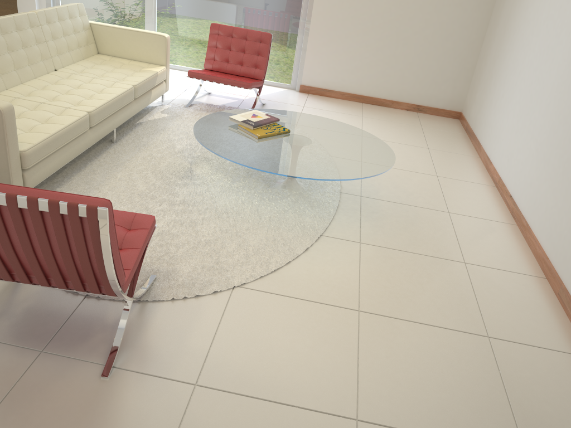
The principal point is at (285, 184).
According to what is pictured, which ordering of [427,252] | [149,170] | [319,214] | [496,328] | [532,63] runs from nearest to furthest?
1. [496,328]
2. [427,252]
3. [319,214]
4. [149,170]
5. [532,63]

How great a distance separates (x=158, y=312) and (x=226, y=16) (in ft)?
15.2

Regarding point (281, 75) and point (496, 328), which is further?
point (281, 75)

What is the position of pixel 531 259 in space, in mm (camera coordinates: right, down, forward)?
(1698, 519, 3412)

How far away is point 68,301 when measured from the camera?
246 centimetres

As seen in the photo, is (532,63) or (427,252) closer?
(427,252)

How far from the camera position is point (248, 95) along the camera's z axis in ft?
19.6

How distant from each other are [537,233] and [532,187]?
41 centimetres

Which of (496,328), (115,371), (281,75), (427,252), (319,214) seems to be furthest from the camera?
(281,75)

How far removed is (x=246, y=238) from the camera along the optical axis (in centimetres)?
317

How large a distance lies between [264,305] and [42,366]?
1.07 meters

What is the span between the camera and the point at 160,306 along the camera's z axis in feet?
8.25

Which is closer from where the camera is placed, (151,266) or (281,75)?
(151,266)

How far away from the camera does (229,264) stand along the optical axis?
9.51 ft

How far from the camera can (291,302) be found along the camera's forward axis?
2.68 m

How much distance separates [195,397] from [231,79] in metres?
3.55

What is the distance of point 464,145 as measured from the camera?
539cm

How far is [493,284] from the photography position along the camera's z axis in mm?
3086

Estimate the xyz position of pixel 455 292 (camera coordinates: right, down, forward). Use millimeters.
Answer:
(1018, 644, 2959)

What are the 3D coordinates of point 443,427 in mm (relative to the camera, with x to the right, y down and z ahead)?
(667, 1029, 2091)

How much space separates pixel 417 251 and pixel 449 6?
3.61 meters

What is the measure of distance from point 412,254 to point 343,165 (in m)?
0.76

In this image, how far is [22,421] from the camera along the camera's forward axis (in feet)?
6.12
